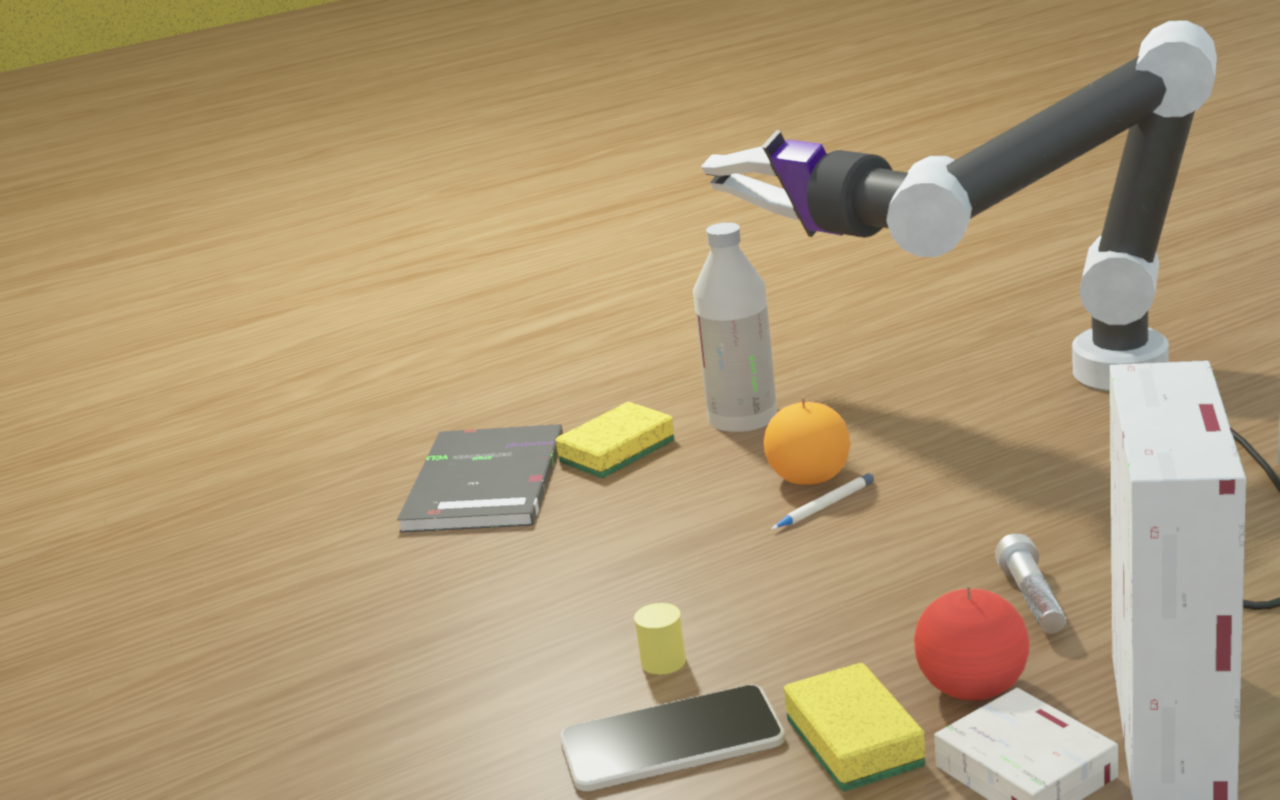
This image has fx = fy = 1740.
Along the camera's viewing axis, the spot at pixel (622,609) is 1.36 m out.
Between the phone near (670,737) and the bottle near (734,336), the greater distance from the camera belongs to the bottle.
In camera coordinates, the spot at pixel (465,486) has a depth of 1.56 m.
The camera is separated from the spot at pixel (723,741) by 1.17 m.
